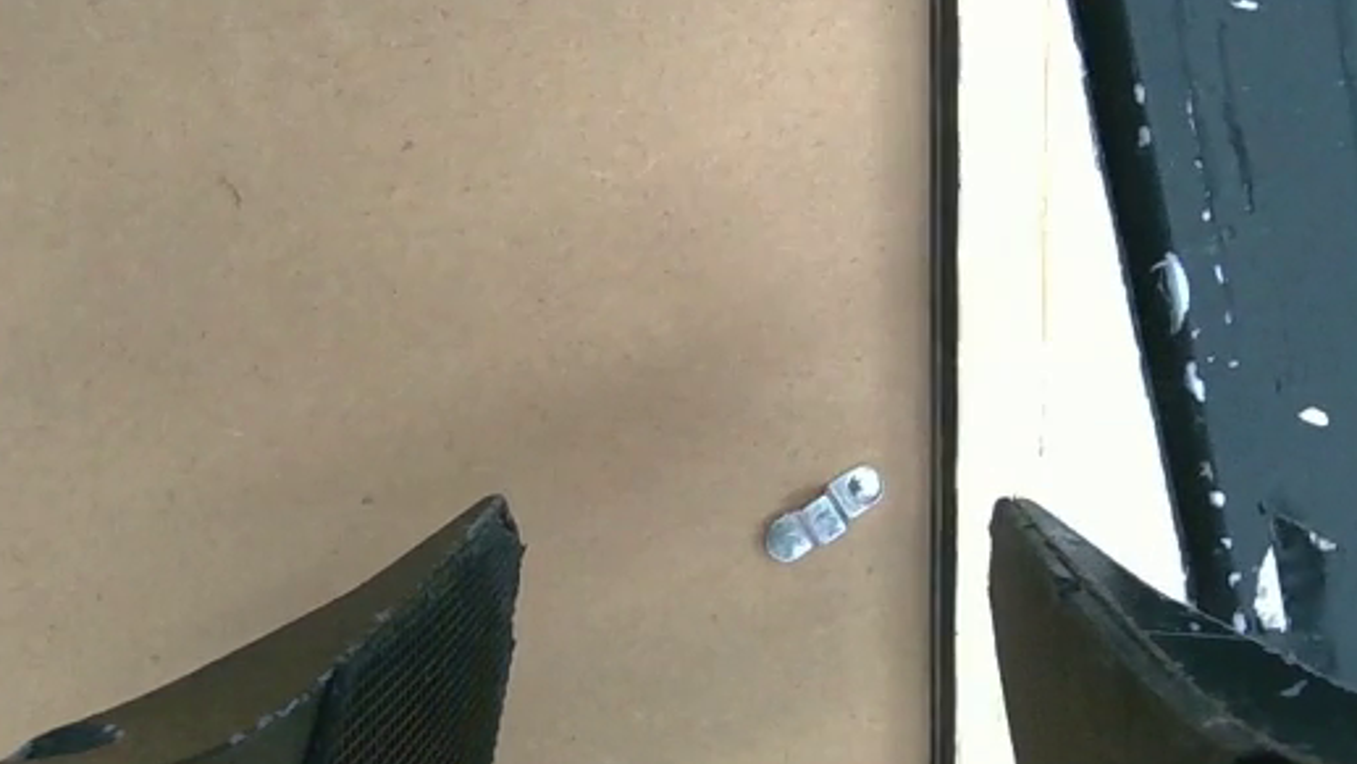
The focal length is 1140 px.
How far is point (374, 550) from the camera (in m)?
0.185
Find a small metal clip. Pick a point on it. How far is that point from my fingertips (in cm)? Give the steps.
Where the fingertips would meet: at (756, 531), depth ≈ 14.9 cm
Small metal clip: at (822, 515), depth ≈ 20.1 cm
Forward = object depth − fingertip depth = 20.1 − 14.9 = 5.2 cm
Right of the fingertips ≈ 1.2 cm
Down from the fingertips ≈ 0.4 cm
Straight-line distance = √(forward² + right² + down²) = √(5.2² + 1.2² + 0.4²) = 5.4 cm
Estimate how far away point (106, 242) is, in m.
0.167
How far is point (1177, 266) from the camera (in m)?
0.206
